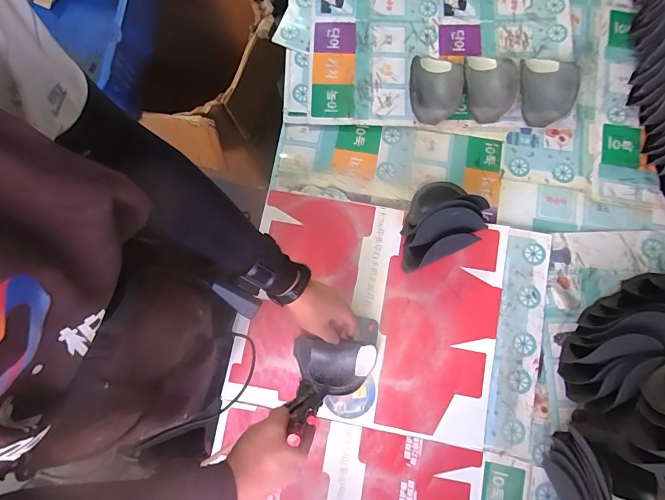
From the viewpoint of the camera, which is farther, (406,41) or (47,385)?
(406,41)

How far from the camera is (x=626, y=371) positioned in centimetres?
59.2

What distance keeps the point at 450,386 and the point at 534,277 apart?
0.254 metres

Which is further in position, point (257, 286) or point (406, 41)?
point (406, 41)

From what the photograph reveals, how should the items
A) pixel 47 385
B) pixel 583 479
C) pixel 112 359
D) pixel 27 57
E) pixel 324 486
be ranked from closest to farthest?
pixel 27 57 < pixel 47 385 < pixel 112 359 < pixel 583 479 < pixel 324 486

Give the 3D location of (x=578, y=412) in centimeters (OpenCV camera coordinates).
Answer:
(43.3, 28.6, 65.7)

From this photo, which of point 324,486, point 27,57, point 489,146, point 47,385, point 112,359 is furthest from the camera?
point 489,146

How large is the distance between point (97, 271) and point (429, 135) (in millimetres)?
659

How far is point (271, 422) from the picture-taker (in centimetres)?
43.0

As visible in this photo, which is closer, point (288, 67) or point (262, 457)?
point (262, 457)

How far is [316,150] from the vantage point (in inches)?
29.79

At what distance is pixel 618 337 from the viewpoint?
1.924 feet

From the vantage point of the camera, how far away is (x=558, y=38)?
0.790m

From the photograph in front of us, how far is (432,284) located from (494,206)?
7.88 inches

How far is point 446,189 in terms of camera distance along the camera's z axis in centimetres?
71.7

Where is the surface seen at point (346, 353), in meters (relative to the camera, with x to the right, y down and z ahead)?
(0.024, 0.183, 0.659)

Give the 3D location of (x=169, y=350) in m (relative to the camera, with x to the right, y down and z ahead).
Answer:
(-0.207, 0.128, 0.475)

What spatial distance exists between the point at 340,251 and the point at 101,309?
1.495ft

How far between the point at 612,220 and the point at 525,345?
1.007 ft

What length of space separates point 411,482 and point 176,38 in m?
1.448

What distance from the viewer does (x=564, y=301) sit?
2.262 feet

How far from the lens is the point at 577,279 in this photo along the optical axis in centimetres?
69.9

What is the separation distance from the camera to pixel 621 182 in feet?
2.427
